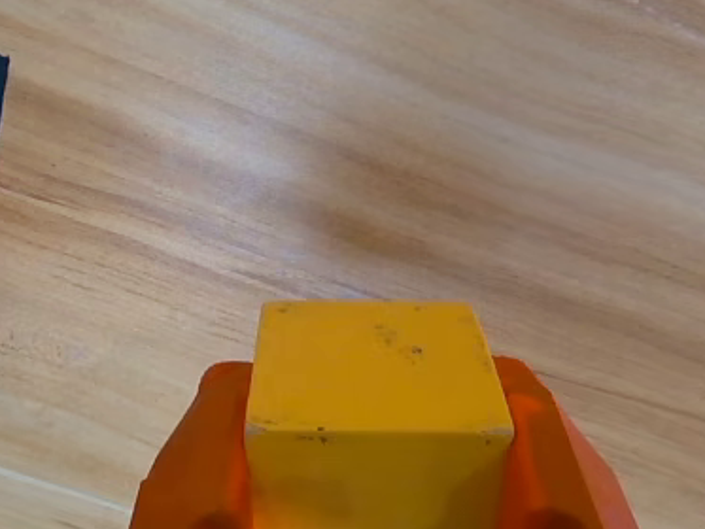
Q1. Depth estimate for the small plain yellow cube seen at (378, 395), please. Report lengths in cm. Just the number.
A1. 12.0

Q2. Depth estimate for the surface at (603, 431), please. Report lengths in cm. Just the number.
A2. 22.7

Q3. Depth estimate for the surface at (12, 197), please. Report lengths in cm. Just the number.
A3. 20.8

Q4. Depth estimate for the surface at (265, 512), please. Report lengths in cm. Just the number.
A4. 12.2

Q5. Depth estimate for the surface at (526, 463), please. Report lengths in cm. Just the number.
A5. 10.9

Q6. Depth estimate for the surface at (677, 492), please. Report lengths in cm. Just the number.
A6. 23.4

